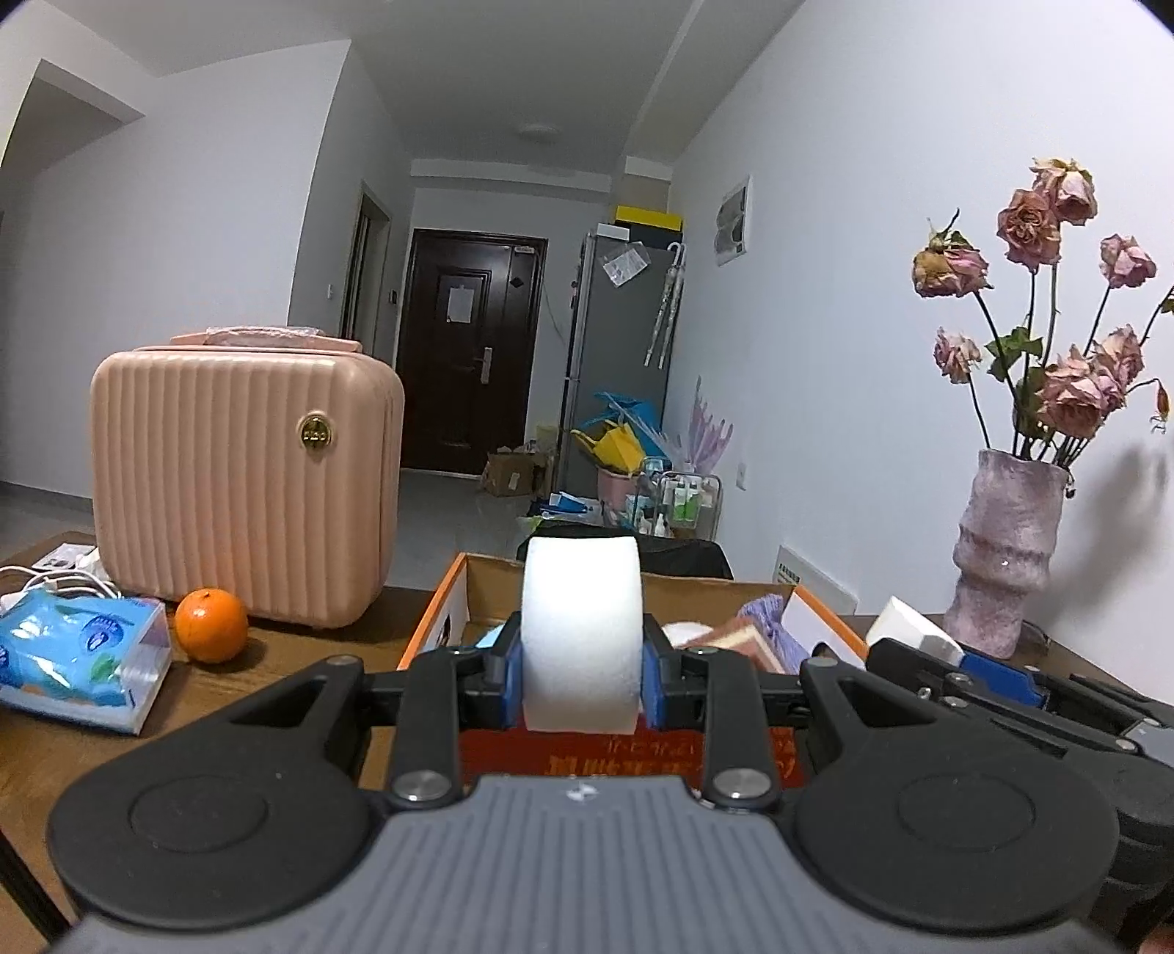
Operator: Swinging the camera left or right: which one points it more away from the pink case at column 243, row 483?
Robot: Right
Operator: Does the pink case at column 243, row 483 come before or after the image centre in a left-to-right scan?
Robot: Before
